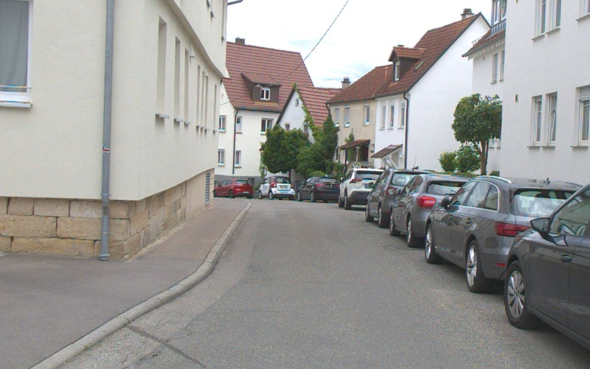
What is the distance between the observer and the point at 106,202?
398 inches

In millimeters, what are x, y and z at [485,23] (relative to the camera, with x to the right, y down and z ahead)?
(10696, -8642, 40703)

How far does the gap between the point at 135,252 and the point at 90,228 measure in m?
0.89

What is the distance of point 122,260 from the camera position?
10507 mm

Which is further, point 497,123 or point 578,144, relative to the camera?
point 497,123

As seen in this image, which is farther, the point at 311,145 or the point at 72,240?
the point at 311,145

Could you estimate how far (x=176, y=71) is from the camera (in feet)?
44.2

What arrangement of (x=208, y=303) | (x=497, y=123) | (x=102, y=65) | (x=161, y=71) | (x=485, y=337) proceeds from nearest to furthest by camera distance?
1. (x=485, y=337)
2. (x=208, y=303)
3. (x=102, y=65)
4. (x=161, y=71)
5. (x=497, y=123)

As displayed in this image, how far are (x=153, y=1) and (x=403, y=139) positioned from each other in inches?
1230

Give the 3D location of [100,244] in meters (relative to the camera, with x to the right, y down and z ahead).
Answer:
(-2.69, 0.79, 10.44)

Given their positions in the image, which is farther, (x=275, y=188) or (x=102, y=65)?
(x=275, y=188)

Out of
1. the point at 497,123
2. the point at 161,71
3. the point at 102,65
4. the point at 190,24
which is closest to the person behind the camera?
the point at 102,65

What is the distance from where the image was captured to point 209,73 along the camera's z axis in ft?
71.5

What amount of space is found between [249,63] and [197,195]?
50.1 m

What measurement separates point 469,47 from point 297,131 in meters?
17.5

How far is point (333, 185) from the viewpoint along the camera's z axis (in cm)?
4040

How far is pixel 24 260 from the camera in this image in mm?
10027

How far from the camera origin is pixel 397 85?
4265cm

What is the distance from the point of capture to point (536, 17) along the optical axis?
19.5 metres

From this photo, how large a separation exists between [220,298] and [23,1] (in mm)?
4920

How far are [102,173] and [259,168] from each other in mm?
55755

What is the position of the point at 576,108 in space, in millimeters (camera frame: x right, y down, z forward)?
(6435, -1668, 16489)

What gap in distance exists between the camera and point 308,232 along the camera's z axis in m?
17.4
